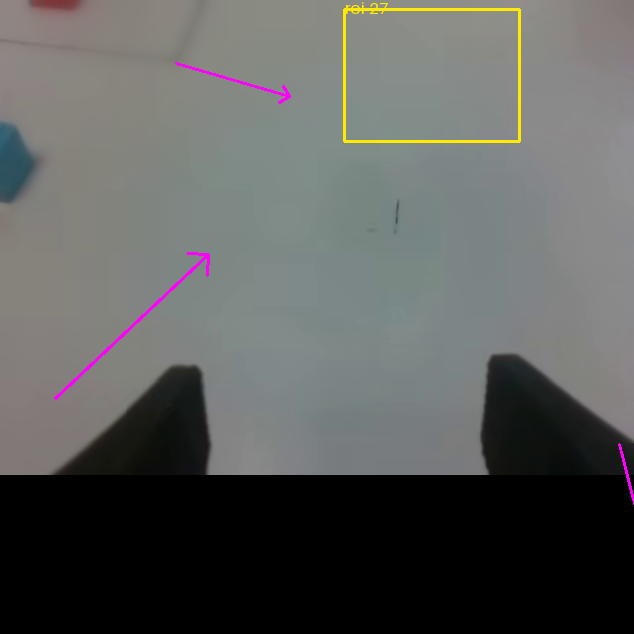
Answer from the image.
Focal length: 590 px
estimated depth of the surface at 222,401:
0.358 m
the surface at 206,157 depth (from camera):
0.469 m
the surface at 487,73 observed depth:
0.530 m
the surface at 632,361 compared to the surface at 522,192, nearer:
the surface at 632,361
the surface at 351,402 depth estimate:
0.359 m
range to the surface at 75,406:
0.355 m
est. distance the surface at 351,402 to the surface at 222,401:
0.077 m
